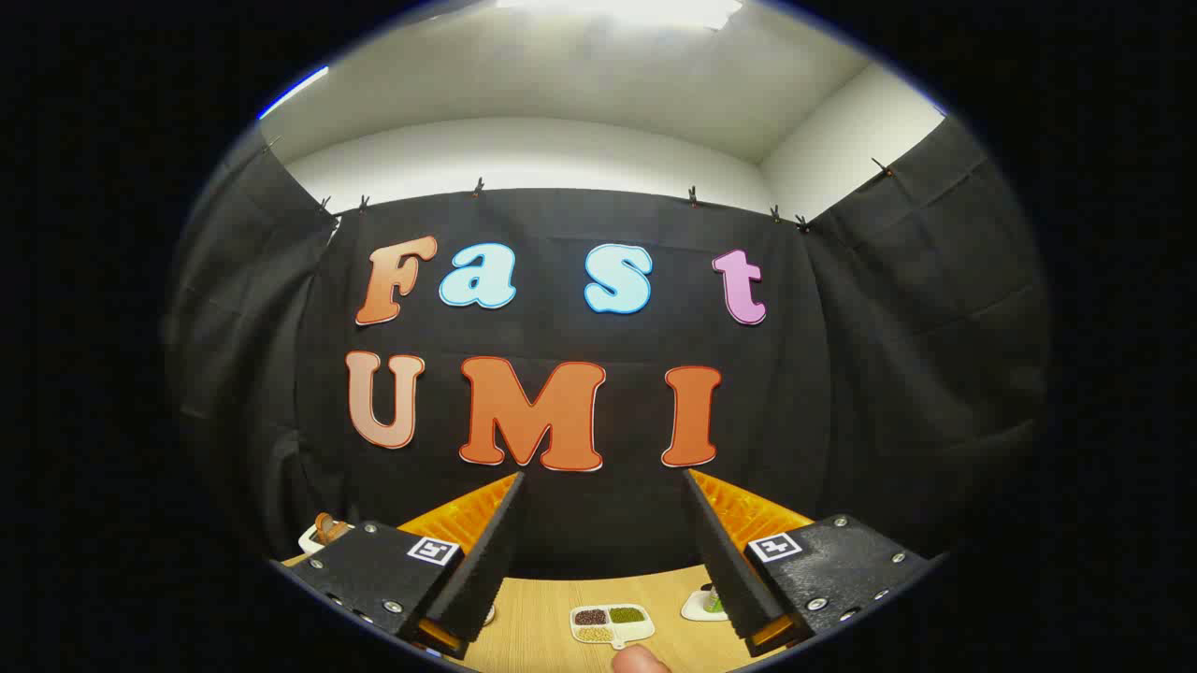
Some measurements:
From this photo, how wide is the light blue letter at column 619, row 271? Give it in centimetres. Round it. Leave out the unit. 15
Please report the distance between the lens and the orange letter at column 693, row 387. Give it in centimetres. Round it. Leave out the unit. 76
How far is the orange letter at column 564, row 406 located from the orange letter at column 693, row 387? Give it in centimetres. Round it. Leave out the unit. 33
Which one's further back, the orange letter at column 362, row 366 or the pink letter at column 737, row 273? pink letter
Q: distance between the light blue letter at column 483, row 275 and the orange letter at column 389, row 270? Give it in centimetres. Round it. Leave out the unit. 35
